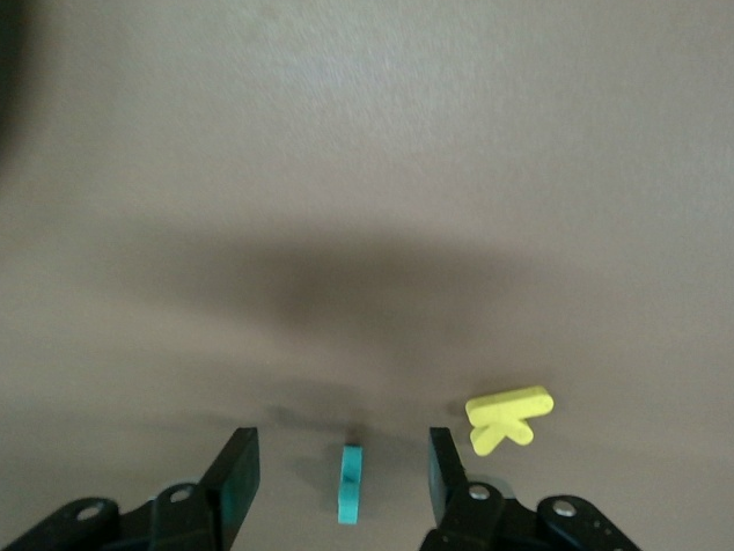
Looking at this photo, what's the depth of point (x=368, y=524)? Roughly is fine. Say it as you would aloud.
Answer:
nineteen centimetres
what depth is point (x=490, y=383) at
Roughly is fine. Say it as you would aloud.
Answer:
eighteen centimetres
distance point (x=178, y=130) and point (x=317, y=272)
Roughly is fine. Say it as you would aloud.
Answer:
seven centimetres
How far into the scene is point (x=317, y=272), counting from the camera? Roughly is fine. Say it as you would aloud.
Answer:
seventeen centimetres
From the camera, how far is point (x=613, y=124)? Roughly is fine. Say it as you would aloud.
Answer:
sixteen centimetres
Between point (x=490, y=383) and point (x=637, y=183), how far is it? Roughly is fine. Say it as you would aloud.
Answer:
nine centimetres
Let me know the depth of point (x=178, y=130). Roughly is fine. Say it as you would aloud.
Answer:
fifteen centimetres
